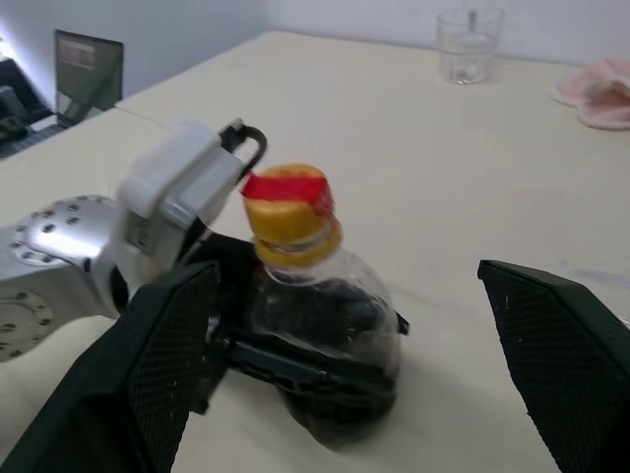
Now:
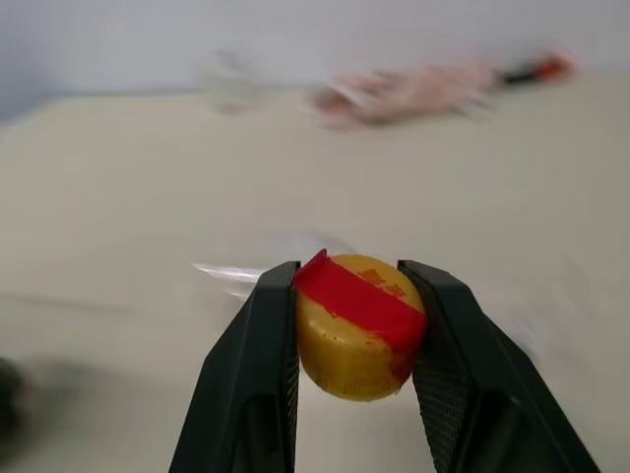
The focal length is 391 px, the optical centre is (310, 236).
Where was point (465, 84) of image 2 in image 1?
out of view
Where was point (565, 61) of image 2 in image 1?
out of view
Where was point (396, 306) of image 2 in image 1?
on the gripper
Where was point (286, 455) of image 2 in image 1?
on the gripper
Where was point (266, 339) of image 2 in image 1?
on the gripper
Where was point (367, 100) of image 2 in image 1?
out of view
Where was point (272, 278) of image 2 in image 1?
on the gripper
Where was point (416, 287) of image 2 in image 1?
on the gripper
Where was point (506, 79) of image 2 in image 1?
out of view
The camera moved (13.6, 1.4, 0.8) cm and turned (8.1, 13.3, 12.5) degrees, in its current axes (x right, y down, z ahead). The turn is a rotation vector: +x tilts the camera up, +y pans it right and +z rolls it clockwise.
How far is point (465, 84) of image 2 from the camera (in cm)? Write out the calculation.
Same point in image 1: out of view, so can't triangulate
Estimated depth ~ 47.7 cm
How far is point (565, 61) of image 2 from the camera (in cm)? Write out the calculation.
Same point in image 1: out of view, so can't triangulate
Estimated depth ~ 49.0 cm
